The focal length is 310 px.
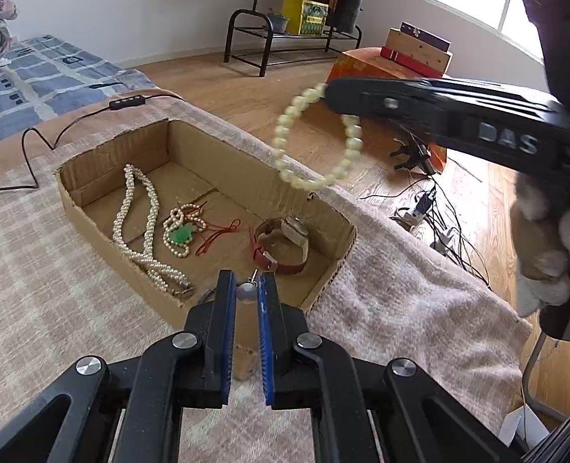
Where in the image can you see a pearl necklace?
[138,216]

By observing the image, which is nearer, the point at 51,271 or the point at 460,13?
the point at 51,271

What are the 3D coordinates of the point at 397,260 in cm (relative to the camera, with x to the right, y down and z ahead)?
(13.6, 3.6, 35.6)

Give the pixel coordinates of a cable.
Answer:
(48, 144)

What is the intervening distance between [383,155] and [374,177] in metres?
0.219

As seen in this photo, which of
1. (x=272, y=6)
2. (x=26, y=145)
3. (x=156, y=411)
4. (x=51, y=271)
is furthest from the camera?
(x=272, y=6)

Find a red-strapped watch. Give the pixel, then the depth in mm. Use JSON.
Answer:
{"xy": [280, 245], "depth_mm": 319}

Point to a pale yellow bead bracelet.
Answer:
(310, 139)

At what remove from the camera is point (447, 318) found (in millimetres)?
303

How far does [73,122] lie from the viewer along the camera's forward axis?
388 millimetres

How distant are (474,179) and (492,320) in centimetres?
140.0

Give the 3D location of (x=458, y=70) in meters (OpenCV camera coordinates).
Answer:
(1.808, -1.525, 2.434)

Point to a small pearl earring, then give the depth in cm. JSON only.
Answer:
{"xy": [244, 291], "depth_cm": 12.2}

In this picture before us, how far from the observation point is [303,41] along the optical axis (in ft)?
7.918

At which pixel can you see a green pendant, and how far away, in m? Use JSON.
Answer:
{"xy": [183, 232], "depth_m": 0.294}

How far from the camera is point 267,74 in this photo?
67.43 inches

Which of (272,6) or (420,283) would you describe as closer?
(420,283)

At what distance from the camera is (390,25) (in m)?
2.477

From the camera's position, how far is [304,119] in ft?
4.439

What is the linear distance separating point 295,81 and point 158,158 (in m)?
1.624

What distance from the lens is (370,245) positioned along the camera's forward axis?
14.24 inches

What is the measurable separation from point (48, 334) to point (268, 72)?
192.0cm

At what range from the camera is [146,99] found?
50.0 cm
